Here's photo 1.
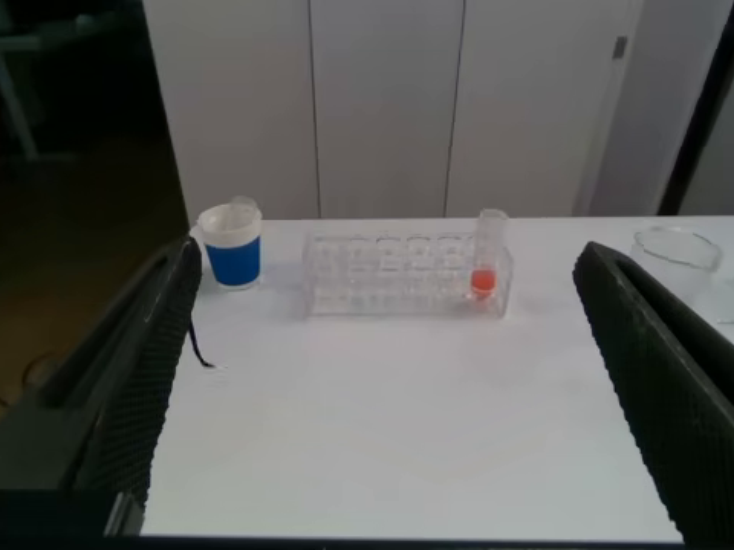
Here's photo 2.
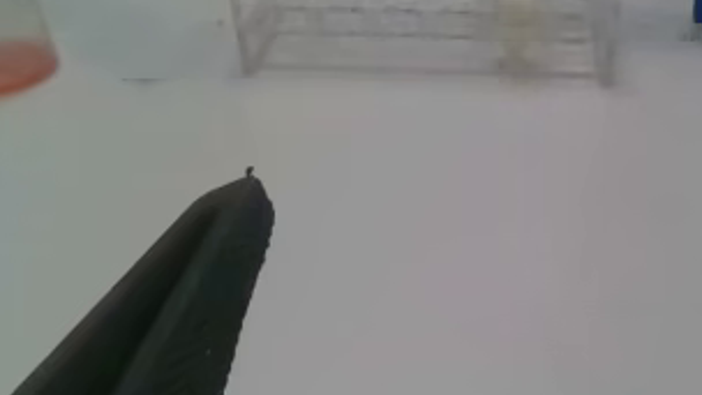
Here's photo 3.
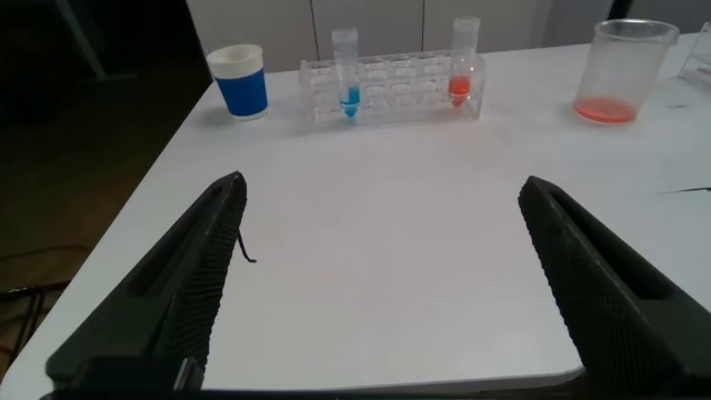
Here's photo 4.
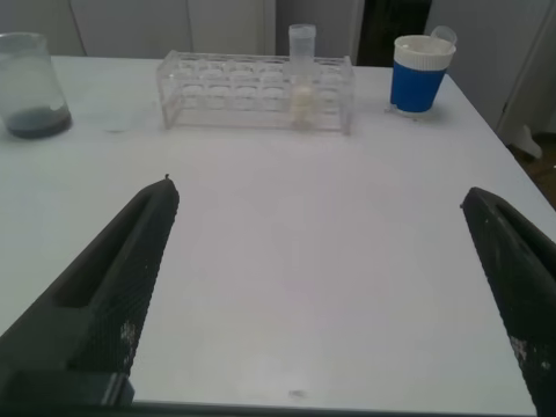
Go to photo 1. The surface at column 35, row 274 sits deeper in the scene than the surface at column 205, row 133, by 0.75 m.
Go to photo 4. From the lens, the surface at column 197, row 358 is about 0.26 m away.
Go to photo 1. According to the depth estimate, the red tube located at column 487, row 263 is 0.57 m from the camera.
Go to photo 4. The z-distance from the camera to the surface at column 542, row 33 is 1.32 m.
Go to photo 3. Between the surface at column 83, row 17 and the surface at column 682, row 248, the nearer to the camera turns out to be the surface at column 682, row 248.
